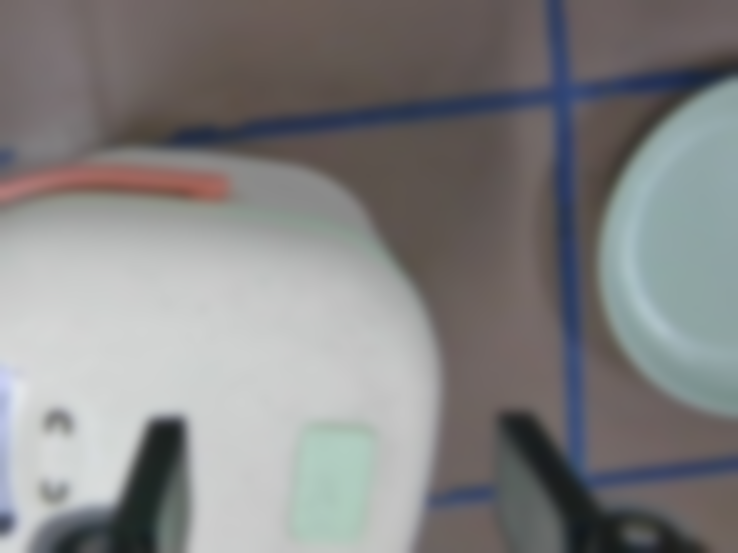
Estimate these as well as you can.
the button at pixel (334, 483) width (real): 26 mm
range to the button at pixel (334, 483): 267 mm
